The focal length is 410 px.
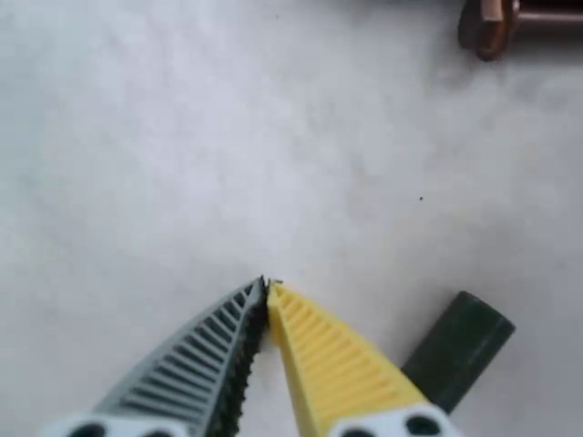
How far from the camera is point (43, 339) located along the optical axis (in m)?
0.130

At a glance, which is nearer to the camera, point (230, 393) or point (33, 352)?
point (230, 393)

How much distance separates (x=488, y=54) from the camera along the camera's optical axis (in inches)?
4.56

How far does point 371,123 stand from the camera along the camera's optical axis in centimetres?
12.3

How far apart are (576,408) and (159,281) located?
139 millimetres

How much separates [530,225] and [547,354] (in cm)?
4.2

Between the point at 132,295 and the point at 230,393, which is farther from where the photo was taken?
the point at 132,295

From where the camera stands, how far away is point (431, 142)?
0.124 metres

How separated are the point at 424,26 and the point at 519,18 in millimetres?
24

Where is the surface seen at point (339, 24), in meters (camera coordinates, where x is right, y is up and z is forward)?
(0.016, 0.054, 0.119)

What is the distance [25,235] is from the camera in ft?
0.414

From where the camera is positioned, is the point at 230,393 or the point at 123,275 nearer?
the point at 230,393

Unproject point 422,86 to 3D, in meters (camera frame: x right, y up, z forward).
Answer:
(0.041, 0.038, 0.123)

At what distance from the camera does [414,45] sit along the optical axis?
0.122 m

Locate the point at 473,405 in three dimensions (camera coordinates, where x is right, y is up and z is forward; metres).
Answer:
(0.060, -0.061, 0.132)

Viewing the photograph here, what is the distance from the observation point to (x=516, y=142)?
0.124 m

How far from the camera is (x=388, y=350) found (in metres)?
0.130

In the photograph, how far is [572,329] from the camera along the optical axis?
129 millimetres

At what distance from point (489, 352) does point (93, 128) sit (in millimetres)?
129

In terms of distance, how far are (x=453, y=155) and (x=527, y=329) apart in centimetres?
5.9

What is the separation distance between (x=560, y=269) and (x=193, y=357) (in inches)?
4.39
